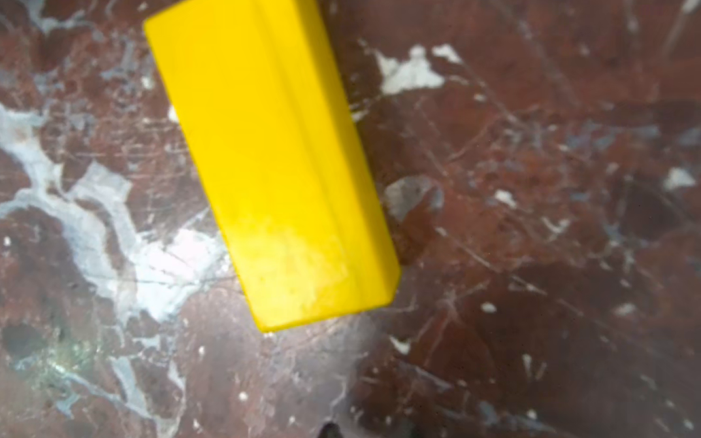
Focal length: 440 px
The spot at pixel (507,152) — depth?
1: 27.7 centimetres 2: 8.3 centimetres 3: 50.7 centimetres 4: 15.1 centimetres
2: 8.3 centimetres
From the camera, how far is the spot at pixel (677,366)?
1: 40.4 centimetres 2: 8.6 centimetres 3: 4.0 centimetres 4: 18.6 centimetres
2: 8.6 centimetres
How far off is the spot at pixel (316,261) from whoever took this picture?
1: 55.8 centimetres 2: 8.2 centimetres 3: 29.4 centimetres 4: 15.5 centimetres
2: 8.2 centimetres
Distance of the spot at pixel (605,112) from the lens?
1: 4.1 centimetres 2: 2.2 centimetres 3: 7.7 centimetres 4: 14.1 centimetres
3: 7.7 centimetres
Measure the spot at pixel (459,269) to the spot at pixel (677,366), straight line.
1: 3.2 centimetres 2: 4.5 centimetres 3: 2.2 centimetres 4: 1.5 centimetres
2: 4.5 centimetres
In this image, is the spot at pixel (459,269) over 6 centimetres away from the camera?
1: No 2: Yes
2: Yes
How far is the spot at pixel (329,169) away from the spot at pixel (679,82)?
1: 6.2 centimetres 2: 3.6 centimetres
1: 6.2 centimetres
